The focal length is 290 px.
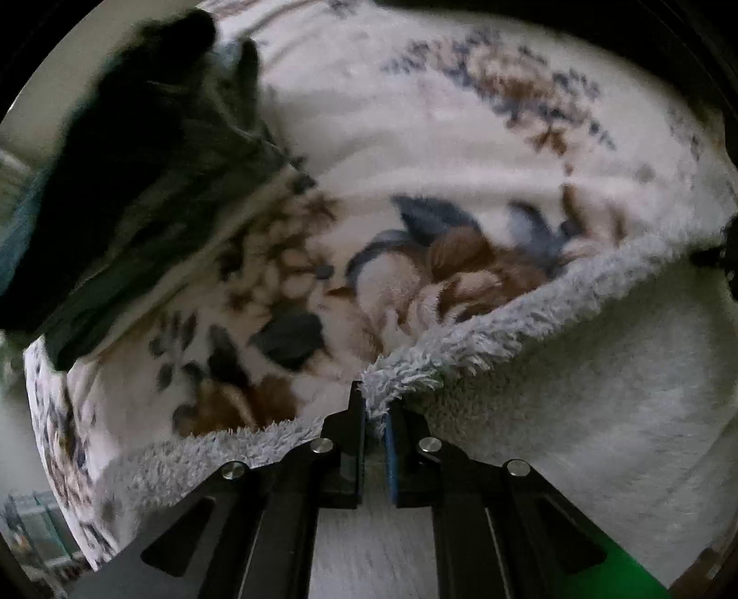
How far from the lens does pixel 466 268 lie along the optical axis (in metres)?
0.225

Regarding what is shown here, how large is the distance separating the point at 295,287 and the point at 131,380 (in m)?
0.262

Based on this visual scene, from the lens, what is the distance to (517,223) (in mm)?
225

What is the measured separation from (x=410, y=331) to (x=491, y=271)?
0.084 m

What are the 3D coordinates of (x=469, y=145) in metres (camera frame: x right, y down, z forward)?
(0.103, -0.160, 0.250)

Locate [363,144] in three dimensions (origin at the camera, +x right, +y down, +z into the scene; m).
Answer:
(-0.006, -0.164, 0.270)

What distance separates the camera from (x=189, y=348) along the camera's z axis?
0.252 metres

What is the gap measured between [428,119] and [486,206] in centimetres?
12.5

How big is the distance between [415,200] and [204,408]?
287 millimetres

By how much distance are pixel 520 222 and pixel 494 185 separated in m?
0.043

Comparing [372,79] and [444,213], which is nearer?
[444,213]

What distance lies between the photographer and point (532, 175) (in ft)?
0.762

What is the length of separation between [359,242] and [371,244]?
0.011 meters

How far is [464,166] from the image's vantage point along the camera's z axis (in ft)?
0.806

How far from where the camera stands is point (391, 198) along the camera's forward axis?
25.0cm

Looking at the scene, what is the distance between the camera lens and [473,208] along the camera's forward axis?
0.235m

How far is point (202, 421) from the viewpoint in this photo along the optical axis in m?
0.234

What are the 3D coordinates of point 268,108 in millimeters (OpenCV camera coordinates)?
(-135, -261, 307)

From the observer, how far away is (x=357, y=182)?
260 mm

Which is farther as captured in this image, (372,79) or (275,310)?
(372,79)

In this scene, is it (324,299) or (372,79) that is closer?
(324,299)
